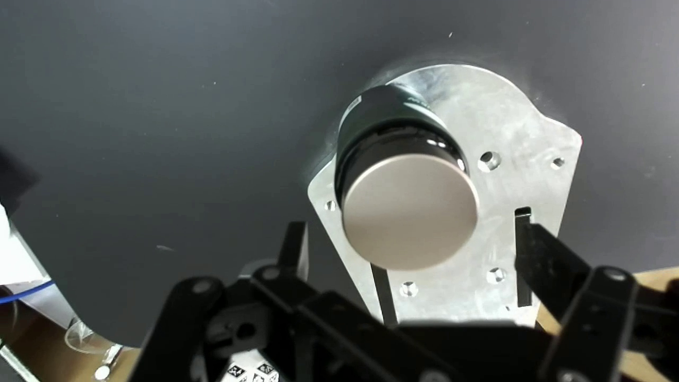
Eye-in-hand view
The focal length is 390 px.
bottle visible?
Yep
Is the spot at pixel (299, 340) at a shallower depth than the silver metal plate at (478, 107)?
Yep
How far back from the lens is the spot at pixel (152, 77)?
Around 269 millimetres
